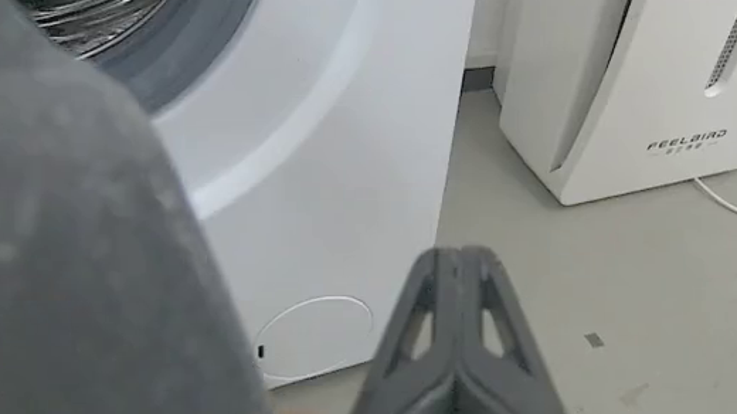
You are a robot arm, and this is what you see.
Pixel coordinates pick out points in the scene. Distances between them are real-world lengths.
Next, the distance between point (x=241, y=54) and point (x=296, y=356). 30.6 cm
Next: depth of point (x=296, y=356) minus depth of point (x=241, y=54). 19.3 cm
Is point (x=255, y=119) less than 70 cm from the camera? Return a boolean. True
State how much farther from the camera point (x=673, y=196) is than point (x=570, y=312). 18.4 cm
